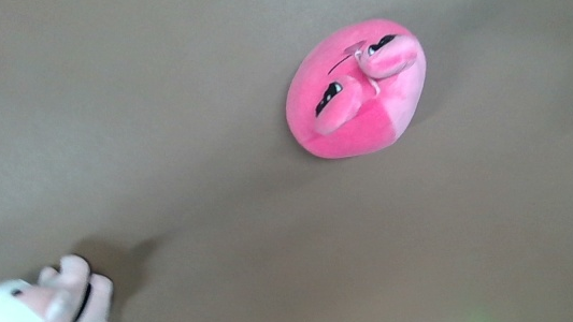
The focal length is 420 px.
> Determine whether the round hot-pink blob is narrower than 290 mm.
Yes.
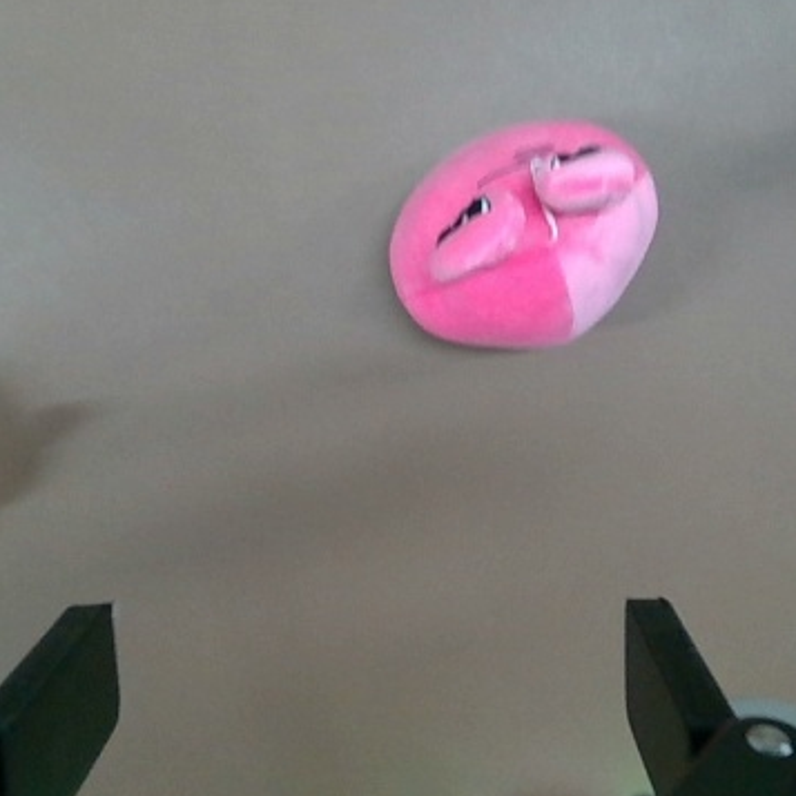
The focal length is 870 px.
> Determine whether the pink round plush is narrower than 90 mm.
No.
